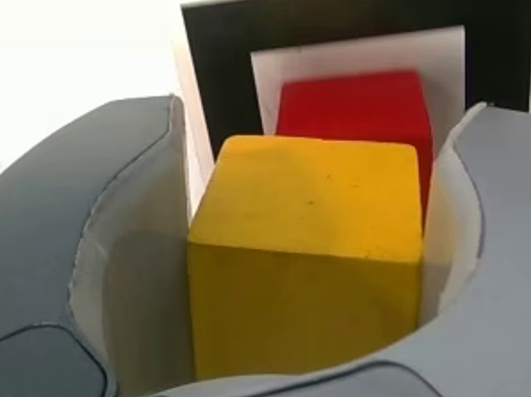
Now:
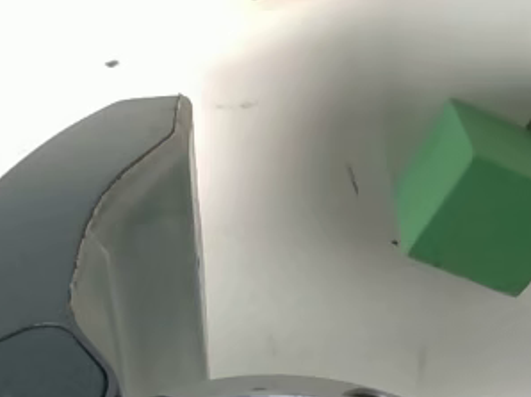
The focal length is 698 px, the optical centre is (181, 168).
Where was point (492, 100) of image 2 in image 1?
hidden
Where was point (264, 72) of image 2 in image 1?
hidden
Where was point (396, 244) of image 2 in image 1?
out of view
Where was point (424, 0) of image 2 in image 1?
hidden
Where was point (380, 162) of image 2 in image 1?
out of view
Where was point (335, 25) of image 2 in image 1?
hidden
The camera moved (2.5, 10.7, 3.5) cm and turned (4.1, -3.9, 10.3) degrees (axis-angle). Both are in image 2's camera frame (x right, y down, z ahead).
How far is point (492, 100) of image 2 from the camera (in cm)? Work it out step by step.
Match in image 1: hidden, so can't triangulate
Depth by eye ≈ 22.9 cm
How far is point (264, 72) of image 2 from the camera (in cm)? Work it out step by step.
Match in image 1: hidden, so can't triangulate
Depth by eye ≈ 23.4 cm
